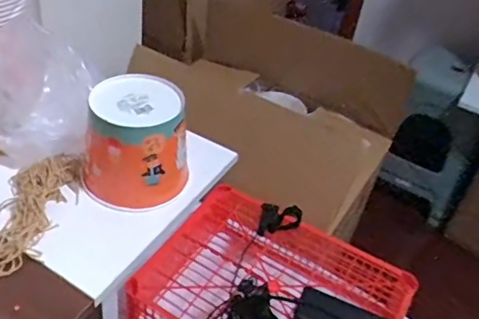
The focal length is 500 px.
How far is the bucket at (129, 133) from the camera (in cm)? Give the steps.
Opposite edges: (135, 74), (135, 209)
Physical span ≈ 19.1 cm
Span in pixels = 209 − 74 = 135 px
Distance = focal length × physical span ÷ span in pixels = 500 × 19.1 ÷ 135 = 70.7 cm
